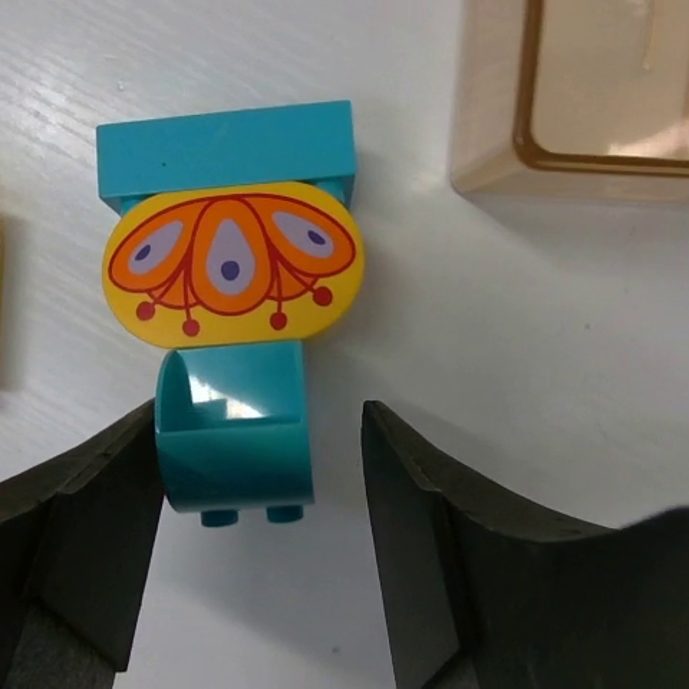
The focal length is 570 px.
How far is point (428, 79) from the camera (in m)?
0.163
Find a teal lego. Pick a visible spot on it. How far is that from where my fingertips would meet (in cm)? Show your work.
Where the fingertips would meet: pixel (264, 412), depth ≈ 14.9 cm
Teal lego: pixel (289, 142), depth ≈ 13.5 cm
Forward = object depth − fingertip depth = 13.5 − 14.9 = -1.4 cm
Right of the fingertips ≈ 0.6 cm
Down from the fingertips ≈ -6.7 cm
Straight-line distance = √(forward² + right² + down²) = √((-1.4)² + 0.6² + (-6.7)²) = 6.9 cm
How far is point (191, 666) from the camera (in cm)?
19.0
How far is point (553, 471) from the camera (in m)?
0.176
